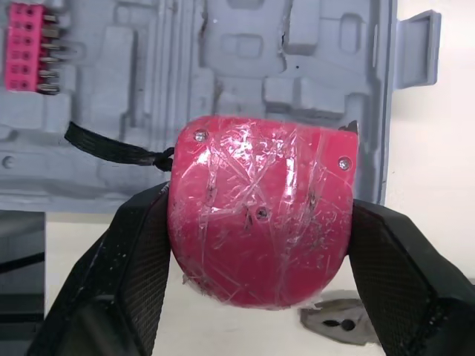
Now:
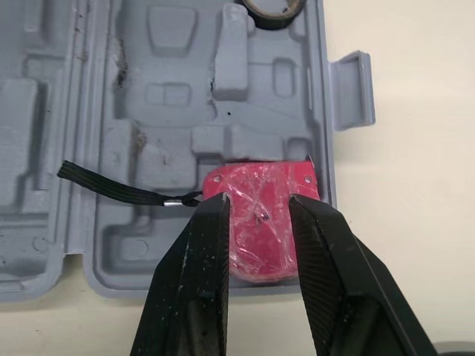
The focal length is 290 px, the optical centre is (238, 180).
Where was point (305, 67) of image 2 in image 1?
[372, 23]
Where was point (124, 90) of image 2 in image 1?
[203, 39]
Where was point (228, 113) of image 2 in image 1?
[297, 67]
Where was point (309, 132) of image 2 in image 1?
[369, 88]
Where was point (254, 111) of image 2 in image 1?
[320, 65]
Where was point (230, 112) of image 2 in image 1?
[298, 65]
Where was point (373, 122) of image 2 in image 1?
[434, 82]
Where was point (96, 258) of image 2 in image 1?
hidden
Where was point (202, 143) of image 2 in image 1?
[273, 93]
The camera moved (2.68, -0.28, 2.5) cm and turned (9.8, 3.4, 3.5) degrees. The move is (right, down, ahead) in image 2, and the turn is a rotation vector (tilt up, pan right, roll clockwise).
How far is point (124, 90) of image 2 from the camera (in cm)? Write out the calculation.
Same point in image 1: (203, 39)
Lens distortion: small
Without the rotation = (203, 39) rotated by (-9.8, -3.4, -3.5) degrees = (182, 98)
Shift in x = 182 - 124 = 58 px
Pixels from centre = 182 - 238 = -56 px
Depth = (focal length · move right - pixels from centre · move ahead) / shift = (290 · 2.68 - (-56) · 2.5) / 58 = (777.2 - (-140)) / 58 = 917.2 / 58 = 15.8 cm
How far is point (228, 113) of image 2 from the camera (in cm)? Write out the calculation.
Same point in image 1: (297, 67)
Lens distortion: small
Without the rotation = (297, 67) rotated by (-9.8, -3.4, -3.5) degrees = (272, 119)
Shift in x = 272 - 228 = 44 px
Pixels from centre = 272 - 238 = 34 px
Depth = (focal length · move right - pixels from centre · move ahead) / shift = (290 · 2.68 - 34 · 2.5) / 44 = (777.2 - 85) / 44 = 692.2 / 44 = 15.7 cm
